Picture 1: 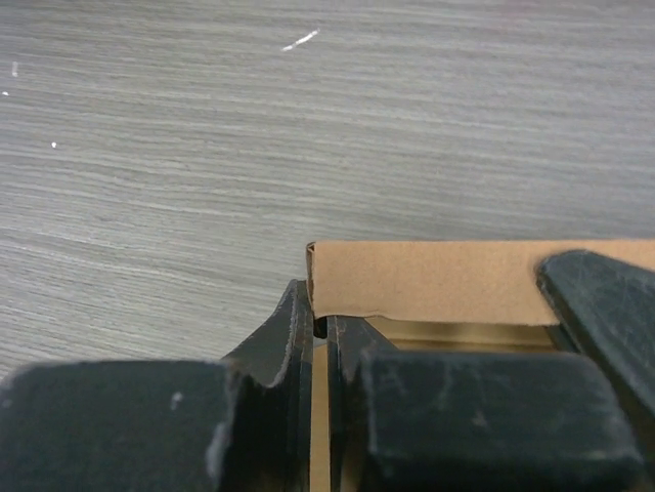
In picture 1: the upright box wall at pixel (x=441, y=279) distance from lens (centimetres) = 11.9
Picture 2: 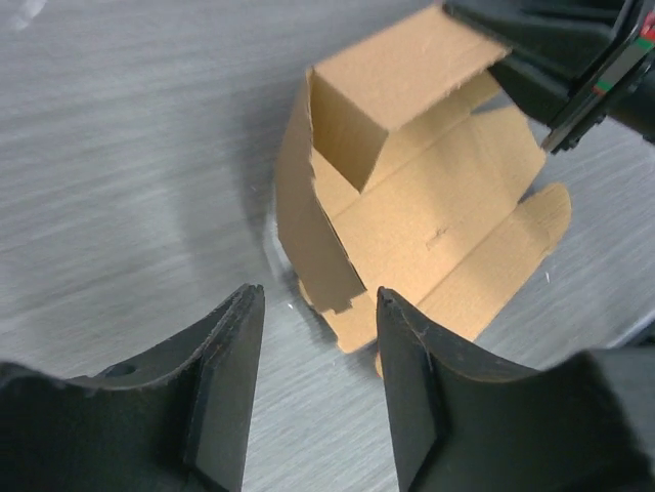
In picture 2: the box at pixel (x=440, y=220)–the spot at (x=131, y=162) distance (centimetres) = 22.0
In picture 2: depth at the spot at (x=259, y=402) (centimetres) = 24.7
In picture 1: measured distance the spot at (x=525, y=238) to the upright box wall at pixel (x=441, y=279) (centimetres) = 9.4
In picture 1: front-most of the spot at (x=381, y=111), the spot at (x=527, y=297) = spot at (x=527, y=297)
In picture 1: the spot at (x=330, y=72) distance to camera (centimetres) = 22.5
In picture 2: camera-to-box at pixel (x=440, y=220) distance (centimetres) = 31.5
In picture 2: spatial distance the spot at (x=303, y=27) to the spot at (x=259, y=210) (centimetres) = 13.2
